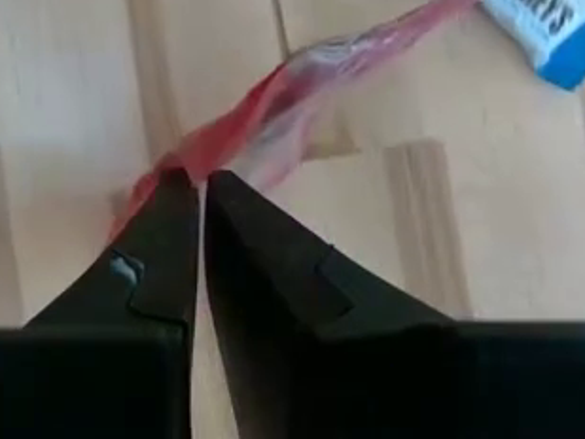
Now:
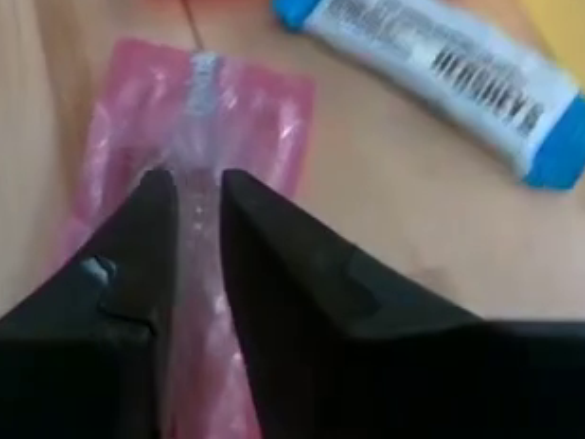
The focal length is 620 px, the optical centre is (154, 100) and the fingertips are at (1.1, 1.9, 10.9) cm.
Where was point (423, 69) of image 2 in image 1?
out of view
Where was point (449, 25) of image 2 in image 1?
out of view
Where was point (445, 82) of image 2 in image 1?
out of view
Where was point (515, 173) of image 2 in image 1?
[532, 65]
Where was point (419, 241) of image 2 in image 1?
[427, 115]
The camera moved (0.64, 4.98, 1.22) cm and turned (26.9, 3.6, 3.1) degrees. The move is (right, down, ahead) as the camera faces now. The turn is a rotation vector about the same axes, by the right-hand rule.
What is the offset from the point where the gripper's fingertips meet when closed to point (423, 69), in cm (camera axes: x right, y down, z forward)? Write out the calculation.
In image 1: out of view, so can't triangulate
Estimated depth ≈ 16.7 cm
Right of the camera = (x - centre x) * depth / focal length = (423 - 154) * 16.7 / 620 = 7.2 cm
Down from the camera = (y - centre y) * depth / focal length = (69 - 100) * 16.7 / 620 = -0.8 cm
From the fingertips = (right, down, depth) - fingertips = (7.2, -0.8, 16.7) - (1.1, 1.9, 10.9) = (6.1, -2.7, 5.8) cm
Is that point where the fingertips would close? no
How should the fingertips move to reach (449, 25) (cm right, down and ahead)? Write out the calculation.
In image 1: out of view, so can't triangulate
Estimated depth ≈ 17.4 cm
Right of the camera = (x - centre x) * depth / focal length = (449 - 154) * 17.4 / 620 = 8.3 cm
Down from the camera = (y - centre y) * depth / focal length = (25 - 100) * 17.4 / 620 = -2.1 cm
From the fingertips = (right, down, depth) - fingertips = (8.3, -2.1, 17.4) - (1.1, 1.9, 10.9) = (7.2, -4.0, 6.5) cm
Is that point where the fingertips would close? no
